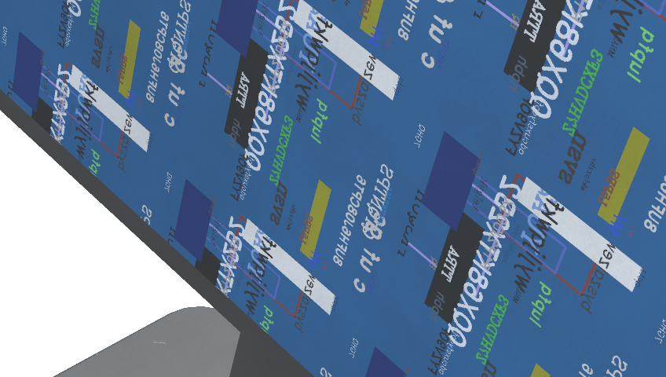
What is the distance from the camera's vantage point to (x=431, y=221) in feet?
1.912

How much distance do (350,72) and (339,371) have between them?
0.119 metres

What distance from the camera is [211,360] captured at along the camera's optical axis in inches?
32.04

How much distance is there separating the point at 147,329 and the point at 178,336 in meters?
0.014

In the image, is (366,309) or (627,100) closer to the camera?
(627,100)

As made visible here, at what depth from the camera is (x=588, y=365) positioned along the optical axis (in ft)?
1.826

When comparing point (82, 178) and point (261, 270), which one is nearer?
point (261, 270)

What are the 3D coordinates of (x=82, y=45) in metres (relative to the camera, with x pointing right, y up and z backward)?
(-0.093, 0.053, -0.685)

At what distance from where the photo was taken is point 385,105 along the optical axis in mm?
578

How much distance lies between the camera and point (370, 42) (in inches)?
22.51

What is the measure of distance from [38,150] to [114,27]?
0.251 m

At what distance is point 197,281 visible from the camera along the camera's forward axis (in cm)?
69.1

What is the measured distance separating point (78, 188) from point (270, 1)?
316mm

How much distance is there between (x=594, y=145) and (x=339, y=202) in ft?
0.383

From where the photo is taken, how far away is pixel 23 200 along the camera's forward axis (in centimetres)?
87.7

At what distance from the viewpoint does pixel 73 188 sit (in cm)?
89.1

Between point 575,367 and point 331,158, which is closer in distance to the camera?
point 575,367

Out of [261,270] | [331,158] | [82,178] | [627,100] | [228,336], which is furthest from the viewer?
[228,336]

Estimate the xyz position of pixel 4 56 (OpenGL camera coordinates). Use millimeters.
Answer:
(-129, 52, -727)

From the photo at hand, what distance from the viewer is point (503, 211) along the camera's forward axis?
558 mm

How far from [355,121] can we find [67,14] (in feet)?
0.484

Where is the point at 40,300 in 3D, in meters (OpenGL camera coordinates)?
(-0.132, -0.050, -0.833)

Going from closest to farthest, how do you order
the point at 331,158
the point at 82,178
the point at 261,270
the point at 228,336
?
1. the point at 331,158
2. the point at 261,270
3. the point at 82,178
4. the point at 228,336
